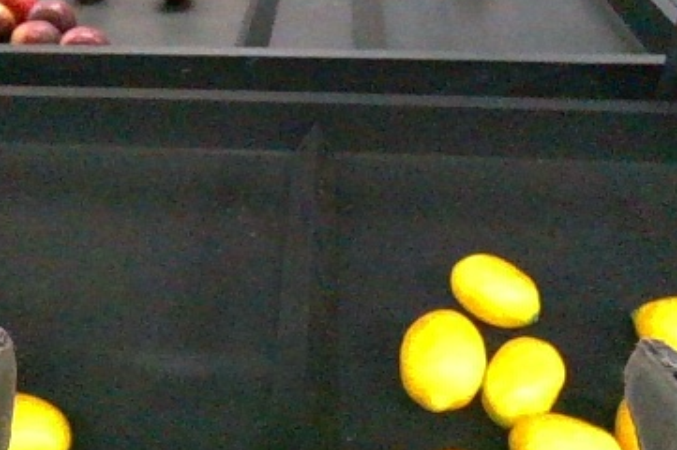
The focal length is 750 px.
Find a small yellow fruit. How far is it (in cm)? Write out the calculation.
Position in the image: (527, 374)
Edges: (488, 366), (555, 399)
Apparent size = sqrt((555 - 488)^2 + (399 - 366)^2) = 75 px
Physical size ≈ 5.5 cm
Distance = focal length * physical size / apparent size = 750 * 5.5 / 75 = 55.0 cm
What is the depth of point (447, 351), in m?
0.60
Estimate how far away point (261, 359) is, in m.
0.65
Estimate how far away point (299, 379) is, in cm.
56.9
